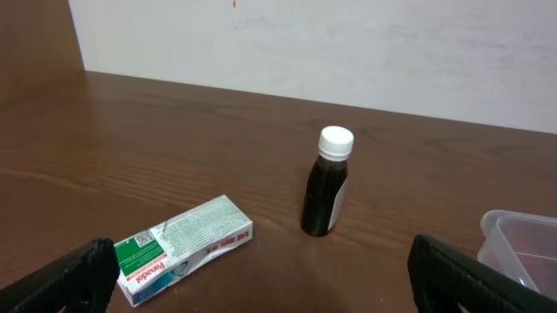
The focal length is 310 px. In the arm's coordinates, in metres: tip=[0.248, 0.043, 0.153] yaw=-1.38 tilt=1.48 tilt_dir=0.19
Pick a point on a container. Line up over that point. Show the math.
Container: at (515, 229)
Where the gripper would land: below the picture
Error right in the picture ≈ 0.190 m
Error up in the picture ≈ 0.089 m
Picture right, in the arm's axes = (cos(yaw), sin(yaw)) = (cos(-1.38), sin(-1.38)) = (0.190, -0.982)
Picture up, in the arm's axes = (-sin(yaw), cos(yaw)) = (0.982, 0.190)
Move = error right × picture right + error up × picture up = 0.190 × (0.190, -0.982) + 0.089 × (0.982, 0.190) = (0.123, -0.170) m
Goal = tip + move = (0.248, 0.043) + (0.123, -0.170) = (0.371, -0.127) m
Distance to move = √(0.123² + (-0.170)²) = 0.210 m
Lined up before moving (within 0.02 m)? 0.210 ≥ 0.02, so no
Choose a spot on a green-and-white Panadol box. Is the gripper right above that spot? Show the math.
Green-and-white Panadol box: at (164, 252)
Where the gripper would land: below the picture
Error right in the picture ≈ -0.066 m
Error up in the picture ≈ 0.106 m
Picture right, in the arm's axes = (cos(yaw), sin(yaw)) = (cos(-1.38), sin(-1.38)) = (0.190, -0.982)
Picture up, in the arm's axes = (-sin(yaw), cos(yaw)) = (0.982, 0.190)
Move = error right × picture right + error up × picture up = -0.066 × (0.190, -0.982) + 0.106 × (0.982, 0.190) = (0.092, 0.085) m
Goal = tip + move = (0.248, 0.043) + (0.092, 0.085) = (0.340, 0.128) m
Distance to move = √(0.092² + 0.085²) = 0.125 m
Lined up (within 0.02 m)? 0.125 ≥ 0.02, so no
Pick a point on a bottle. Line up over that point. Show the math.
Bottle: at (326, 184)
Where the gripper would land: below the picture
Error right in the picture ≈ 0.073 m
Error up in the picture ≈ 0.161 m
Picture right, in the arm's axes = (cos(yaw), sin(yaw)) = (cos(-1.38), sin(-1.38)) = (0.190, -0.982)
Picture up, in the arm's axes = (-sin(yaw), cos(yaw)) = (0.982, 0.190)
Move = error right × picture right + error up × picture up = 0.073 × (0.190, -0.982) + 0.161 × (0.982, 0.190) = (0.172, -0.041) m
Goal = tip + move = (0.248, 0.043) + (0.172, -0.041) = (0.420, 0.002) m
Distance to move = √(0.172² + (-0.041)²) = 0.177 m
Lined up before moving (within 0.02 m)? 0.177 ≥ 0.02, so no
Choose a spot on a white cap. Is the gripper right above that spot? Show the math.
White cap: at (336, 136)
Where the gripper would land: below the picture
Error right in the picture ≈ 0.076 m
Error up in the picture ≈ 0.173 m
Picture right, in the arm's axes = (cos(yaw), sin(yaw)) = (cos(-1.38), sin(-1.38)) = (0.190, -0.982)
Picture up, in the arm's axes = (-sin(yaw), cos(yaw)) = (0.982, 0.190)
Move = error right × picture right + error up × picture up = 0.076 × (0.190, -0.982) + 0.173 × (0.982, 0.190) = (0.184, -0.042) m
Goal = tip + move = (0.248, 0.043) + (0.184, -0.042) = (0.432, 0.001) m
Distance to move = √(0.184² + (-0.042)²) = 0.189 m
Lined up (within 0.02 m)? 0.189 ≥ 0.02, so no
